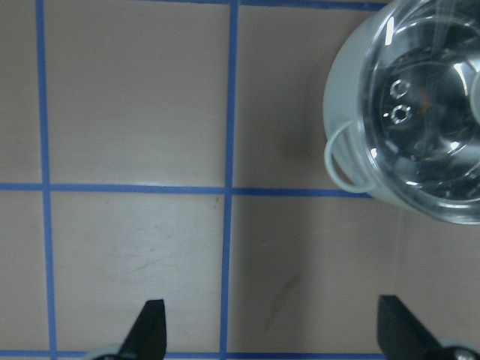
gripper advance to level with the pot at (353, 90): 0.184 m
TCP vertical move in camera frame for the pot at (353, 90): Up
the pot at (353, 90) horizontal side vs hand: Right
